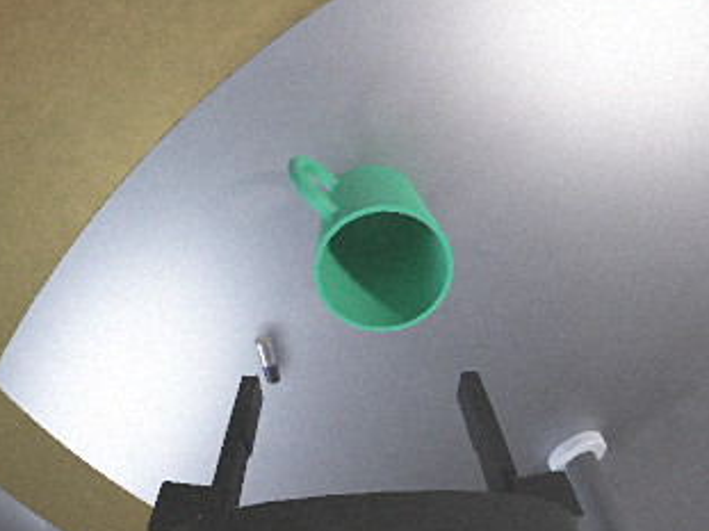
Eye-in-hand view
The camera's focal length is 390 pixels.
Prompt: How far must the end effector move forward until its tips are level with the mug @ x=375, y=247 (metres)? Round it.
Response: 0.20 metres

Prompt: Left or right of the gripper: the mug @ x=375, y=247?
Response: Right

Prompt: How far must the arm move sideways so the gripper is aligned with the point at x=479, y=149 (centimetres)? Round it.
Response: Right by 10 centimetres

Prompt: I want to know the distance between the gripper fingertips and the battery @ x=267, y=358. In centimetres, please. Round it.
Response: 25 centimetres

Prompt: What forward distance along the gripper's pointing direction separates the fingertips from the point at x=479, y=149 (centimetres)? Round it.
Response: 20 centimetres

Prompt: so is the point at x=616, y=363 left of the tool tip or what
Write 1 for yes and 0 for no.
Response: 0

